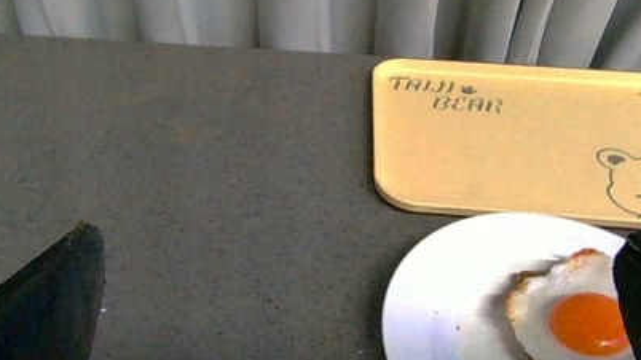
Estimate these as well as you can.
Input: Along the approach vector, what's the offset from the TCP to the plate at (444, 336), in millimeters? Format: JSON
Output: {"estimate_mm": 176}
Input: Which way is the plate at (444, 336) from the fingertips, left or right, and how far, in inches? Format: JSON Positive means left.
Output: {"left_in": -3.0}
